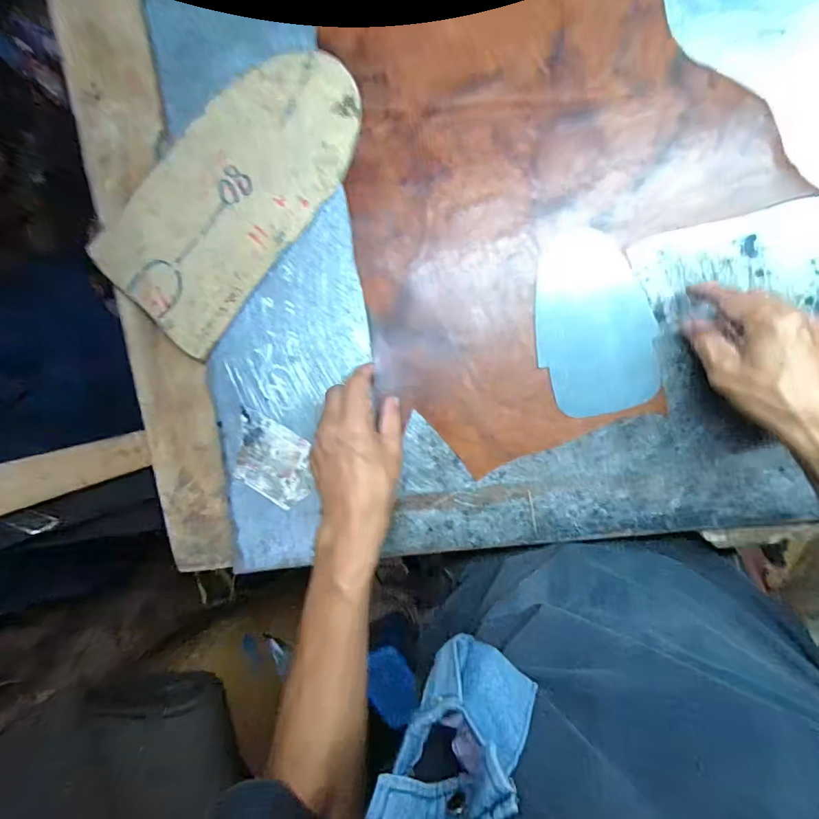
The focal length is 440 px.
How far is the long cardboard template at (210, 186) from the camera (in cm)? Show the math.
Opposite edges: (342, 63), (137, 307)
Physical size ≈ 31.0 cm
Size in pixels = √((342 − 137)² + (307 − 63)²) = 319 px
Distance = focal length × physical size ÷ size in pixels = 440 × 31.0 ÷ 319 = 42.8 cm
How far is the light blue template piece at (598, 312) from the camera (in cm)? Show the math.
Opposite edges: (587, 229), (603, 415)
Physical size ≈ 17.1 cm
Size in pixels = √((603 − 587)² + (415 − 229)²) = 187 px
Distance = focal length × physical size ÷ size in pixels = 440 × 17.1 ÷ 187 = 40.2 cm
